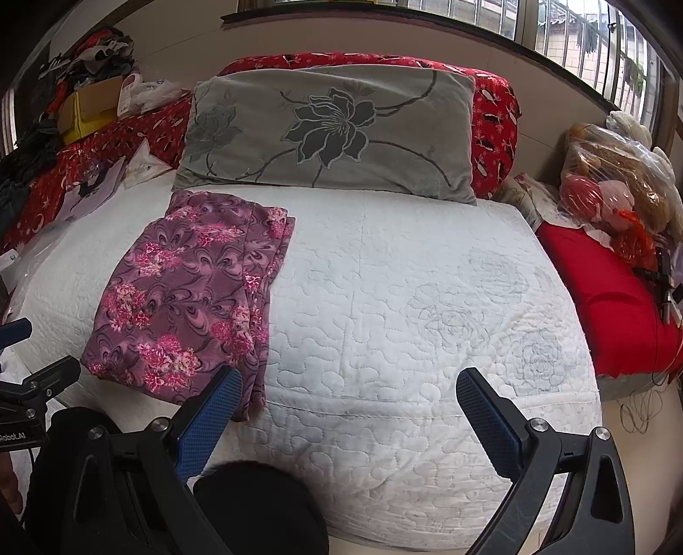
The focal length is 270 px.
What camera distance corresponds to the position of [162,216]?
15.55 inches

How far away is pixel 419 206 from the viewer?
18.08 inches

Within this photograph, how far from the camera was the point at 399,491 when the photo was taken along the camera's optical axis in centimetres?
17.5

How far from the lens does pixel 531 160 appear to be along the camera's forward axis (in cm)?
73.1

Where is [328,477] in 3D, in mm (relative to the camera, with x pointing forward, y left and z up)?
(187, 12, -176)

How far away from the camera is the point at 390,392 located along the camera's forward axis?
222 millimetres

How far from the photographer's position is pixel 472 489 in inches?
6.43

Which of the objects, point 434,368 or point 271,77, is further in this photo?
point 271,77

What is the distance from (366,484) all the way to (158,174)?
0.82 metres

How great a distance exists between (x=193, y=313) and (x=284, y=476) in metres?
0.17

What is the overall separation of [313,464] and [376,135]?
0.51m

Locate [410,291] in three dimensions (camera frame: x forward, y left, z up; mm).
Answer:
(306, -81, -16)

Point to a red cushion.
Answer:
[614,299]

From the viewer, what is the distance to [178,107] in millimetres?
544

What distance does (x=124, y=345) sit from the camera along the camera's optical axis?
185 millimetres

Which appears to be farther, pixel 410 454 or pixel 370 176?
pixel 370 176

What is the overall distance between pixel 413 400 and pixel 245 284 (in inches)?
7.50

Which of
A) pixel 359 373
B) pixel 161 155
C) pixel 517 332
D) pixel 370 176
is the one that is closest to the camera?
pixel 359 373
